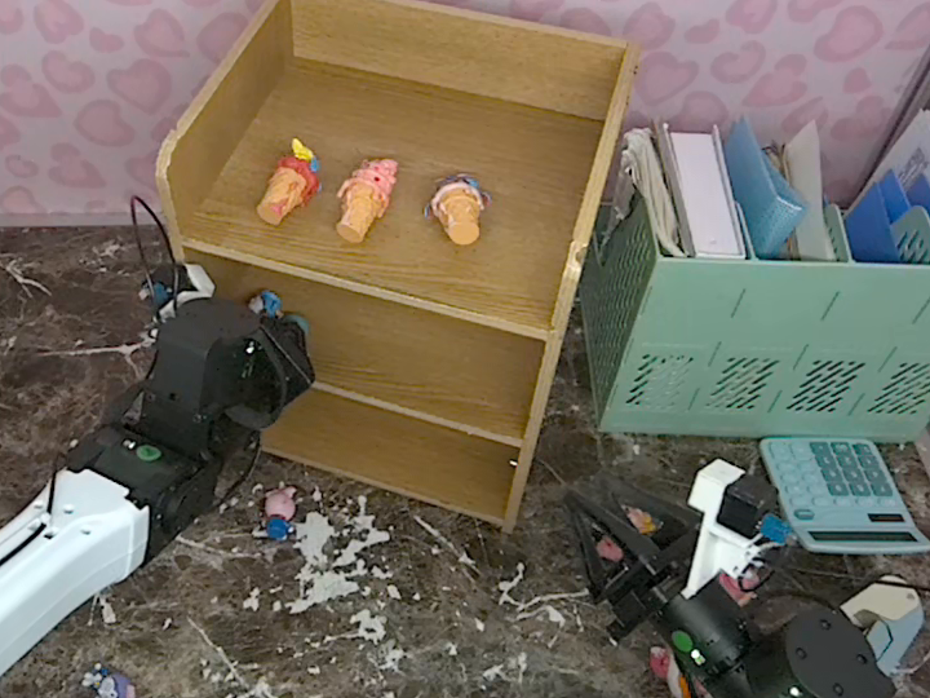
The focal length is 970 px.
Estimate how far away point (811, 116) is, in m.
1.171
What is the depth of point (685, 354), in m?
0.928
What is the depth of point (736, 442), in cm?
102.0
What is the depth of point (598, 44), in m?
0.808
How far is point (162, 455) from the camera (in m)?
0.625
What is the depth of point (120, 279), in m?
1.186
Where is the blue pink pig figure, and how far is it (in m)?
(280, 503), 0.953 m
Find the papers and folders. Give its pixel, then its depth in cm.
(721, 191), 88.1 cm
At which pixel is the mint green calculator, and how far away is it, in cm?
(844, 495), 96.2 cm
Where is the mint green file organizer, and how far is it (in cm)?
(681, 344), 90.9 cm
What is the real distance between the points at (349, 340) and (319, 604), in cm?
25.1
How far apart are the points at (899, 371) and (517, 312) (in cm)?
45.1
